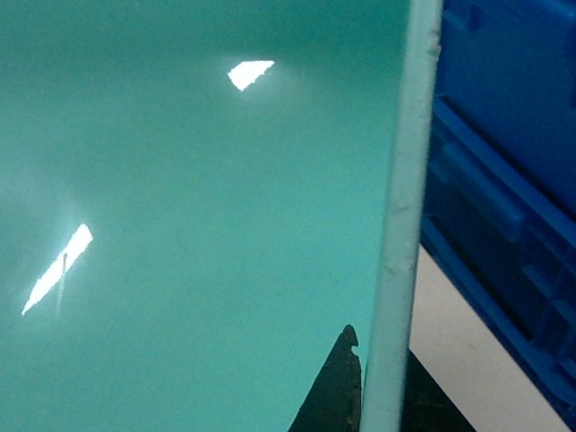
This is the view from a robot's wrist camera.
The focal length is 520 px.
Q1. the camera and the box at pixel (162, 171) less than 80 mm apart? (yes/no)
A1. No.

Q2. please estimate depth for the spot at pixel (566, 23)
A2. 282 mm, roughly.

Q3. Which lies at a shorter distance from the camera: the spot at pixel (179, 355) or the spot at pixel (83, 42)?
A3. The spot at pixel (179, 355).

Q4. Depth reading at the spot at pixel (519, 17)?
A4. Maybe 321 mm.

